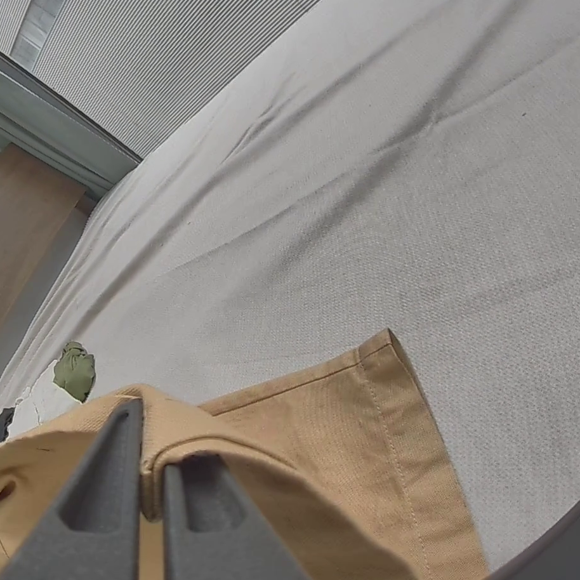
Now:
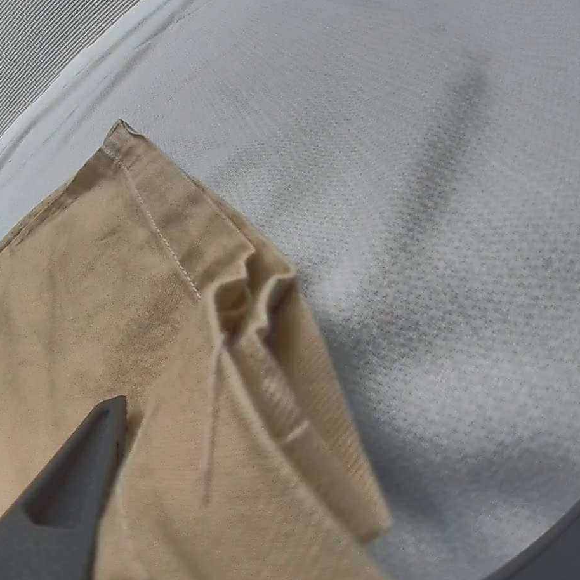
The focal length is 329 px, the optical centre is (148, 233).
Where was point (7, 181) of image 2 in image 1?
[194, 264]
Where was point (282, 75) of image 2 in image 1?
out of view
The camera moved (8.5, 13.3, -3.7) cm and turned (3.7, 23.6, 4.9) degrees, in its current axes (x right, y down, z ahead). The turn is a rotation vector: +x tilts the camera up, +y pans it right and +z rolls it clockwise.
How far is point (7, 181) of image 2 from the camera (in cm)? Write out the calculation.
Match in image 1: (194, 264)
Lens distortion: too large to triangulate
Depth ≈ 41.5 cm
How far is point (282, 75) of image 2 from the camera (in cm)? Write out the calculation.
Match in image 1: out of view, so can't triangulate
Depth ≈ 12.9 cm
